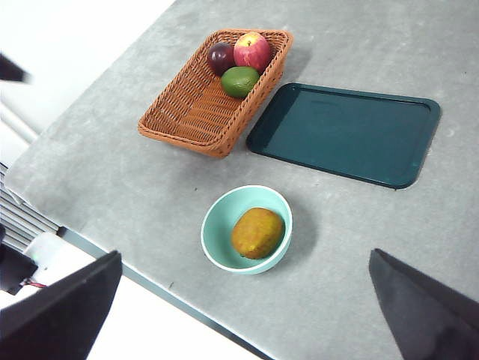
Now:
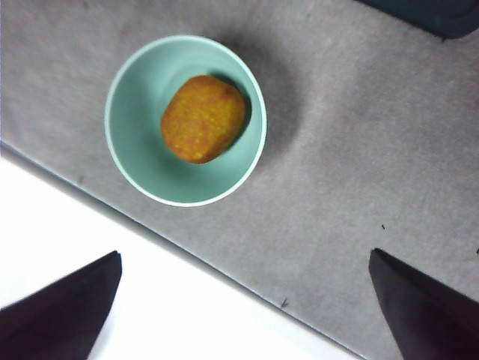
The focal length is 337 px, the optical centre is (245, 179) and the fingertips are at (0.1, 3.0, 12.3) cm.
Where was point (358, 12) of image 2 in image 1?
[343, 181]
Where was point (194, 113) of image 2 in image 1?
[251, 222]
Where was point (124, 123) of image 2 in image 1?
[211, 233]
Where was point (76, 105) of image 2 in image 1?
[179, 238]
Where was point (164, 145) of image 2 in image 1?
[231, 247]
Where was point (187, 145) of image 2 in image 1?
[246, 240]
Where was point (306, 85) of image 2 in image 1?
[318, 217]
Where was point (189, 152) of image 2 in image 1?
[247, 245]
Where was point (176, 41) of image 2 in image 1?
[245, 188]
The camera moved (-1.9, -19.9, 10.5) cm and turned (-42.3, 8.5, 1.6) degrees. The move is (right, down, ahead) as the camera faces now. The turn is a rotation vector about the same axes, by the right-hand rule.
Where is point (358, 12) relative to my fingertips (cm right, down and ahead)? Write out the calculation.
Match in image 1: (343, 181)
Lens distortion: small
Without the rotation = (343, 181) rotated by (42.3, -8.5, -1.6) degrees = (308, -122)
Parallax in y = -122 − 12 = -134 px
Pixels from centre = -122 − 179 = -301 px
Depth = (focal length × move down − pixels from centre × move ahead) / parallax = (337 × (-19.9) − (-301) × 10.5) / (-134) = (-6706.3 − (-3160.5)) / (-134) = -3545.8 / (-134) = 26.5 cm
Right of the camera ≈ 8.8 cm
Down from the camera ≈ -13.0 cm
From the fingertips = (right, down, depth) − fingertips = (8.8, -13.0, 26.5) − (0.1, 3.0, 12.3) = (8.7, -16.0, 14.2) cm
Would closing now pinch that exact spot? no
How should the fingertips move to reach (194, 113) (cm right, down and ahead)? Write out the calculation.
Match in image 1: (251, 222)
Lens distortion: small
Without the rotation = (251, 222) rotated by (42.3, -8.5, -1.6) degrees = (191, -58)
Parallax in y = -58 − 113 = -171 px
Pixels from centre = -58 − 179 = -237 px
Depth = (focal length × move down − pixels from centre × move ahead) / parallax = (337 × (-19.9) − (-237) × 10.5) / (-171) = (-6706.3 − (-2488.5)) / (-171) = -4217.8 / (-171) = 24.7 cm
Right of the camera = (x − centre x) × depth / focal length = (194 − 245) × 24.7 / 337 = -3.7 cm
Down from the camera = (y − centre y) × depth / focal length = (113 − 179) × 24.7 / 337 = -4.8 cm
From the fingertips = (right, down, depth) − fingertips = (-3.7, -4.8, 24.7) − (0.1, 3.0, 12.3) = (-3.8, -7.8, 12.4) cm
Would closing now pinch that exact spot? no
